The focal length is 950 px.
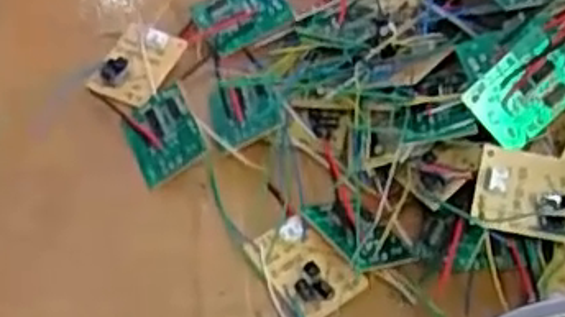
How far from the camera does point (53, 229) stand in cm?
36.3

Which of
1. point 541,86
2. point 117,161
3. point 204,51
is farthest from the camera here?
point 204,51

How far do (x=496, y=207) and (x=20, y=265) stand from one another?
175 mm

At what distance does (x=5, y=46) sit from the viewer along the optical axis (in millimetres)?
428

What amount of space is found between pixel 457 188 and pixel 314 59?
85mm

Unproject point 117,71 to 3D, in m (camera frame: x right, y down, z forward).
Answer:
(-0.071, -0.037, 0.410)

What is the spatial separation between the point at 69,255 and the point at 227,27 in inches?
5.20

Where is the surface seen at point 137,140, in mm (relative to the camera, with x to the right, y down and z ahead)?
(-60, -7, 393)

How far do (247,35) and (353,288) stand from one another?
0.446 feet

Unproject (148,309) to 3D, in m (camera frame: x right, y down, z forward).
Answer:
(-0.048, 0.054, 0.343)

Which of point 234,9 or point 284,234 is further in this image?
point 234,9

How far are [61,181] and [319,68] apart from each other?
0.113 m

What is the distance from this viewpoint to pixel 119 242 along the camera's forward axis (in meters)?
0.361

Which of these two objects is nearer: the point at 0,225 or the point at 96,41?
the point at 0,225

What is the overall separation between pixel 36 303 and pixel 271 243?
3.44 inches

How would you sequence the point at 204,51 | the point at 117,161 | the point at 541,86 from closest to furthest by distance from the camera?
the point at 541,86
the point at 117,161
the point at 204,51

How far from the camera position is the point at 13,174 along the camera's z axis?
37.8 cm

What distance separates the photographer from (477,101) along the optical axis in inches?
13.84

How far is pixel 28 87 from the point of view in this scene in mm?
409

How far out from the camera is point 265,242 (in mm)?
358

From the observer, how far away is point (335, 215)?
0.362 meters

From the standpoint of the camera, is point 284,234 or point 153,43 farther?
point 153,43

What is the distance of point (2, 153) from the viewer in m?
0.384
